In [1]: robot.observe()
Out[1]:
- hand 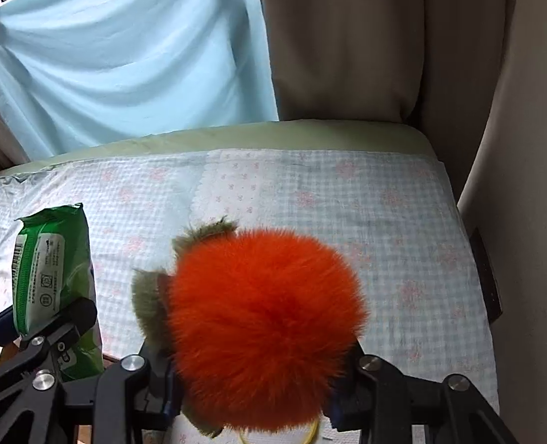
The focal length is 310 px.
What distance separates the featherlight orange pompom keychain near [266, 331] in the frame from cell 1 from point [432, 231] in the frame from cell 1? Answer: That's roughly 0.529 meters.
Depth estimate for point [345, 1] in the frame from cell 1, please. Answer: 0.497 meters from the camera.
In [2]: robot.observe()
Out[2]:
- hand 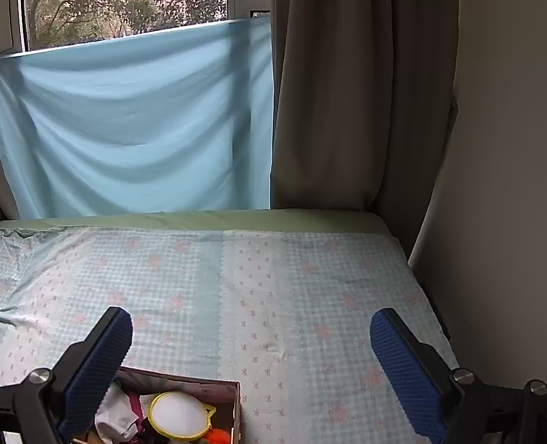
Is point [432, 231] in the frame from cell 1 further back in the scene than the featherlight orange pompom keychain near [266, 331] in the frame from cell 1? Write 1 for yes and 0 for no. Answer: 1
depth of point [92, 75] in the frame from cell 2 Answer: Its depth is about 0.885 meters.
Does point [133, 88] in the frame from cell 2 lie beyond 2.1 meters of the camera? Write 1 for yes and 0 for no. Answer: 0
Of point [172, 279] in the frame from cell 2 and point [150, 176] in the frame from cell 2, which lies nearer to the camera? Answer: It looks like point [172, 279] in the frame from cell 2 is nearer.
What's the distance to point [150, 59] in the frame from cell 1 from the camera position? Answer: It's 0.839 meters away.
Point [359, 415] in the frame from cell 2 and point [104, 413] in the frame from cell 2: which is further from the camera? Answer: I'd go with point [359, 415] in the frame from cell 2.
